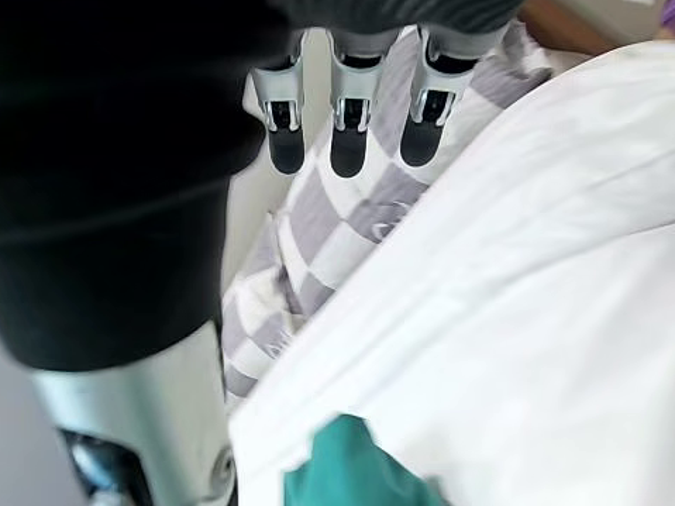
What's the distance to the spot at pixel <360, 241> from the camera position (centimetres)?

The camera is 81.2 cm from the spot at pixel <360, 241>.

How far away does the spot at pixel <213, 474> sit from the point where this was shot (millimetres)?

Roughly 78 mm.

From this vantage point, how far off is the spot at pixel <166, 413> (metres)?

The spot at pixel <166, 413> sits about 0.067 m away.

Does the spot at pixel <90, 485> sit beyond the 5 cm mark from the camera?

Yes

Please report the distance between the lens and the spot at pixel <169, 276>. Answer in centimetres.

Roughly 5.9 cm.

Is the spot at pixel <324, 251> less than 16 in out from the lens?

No

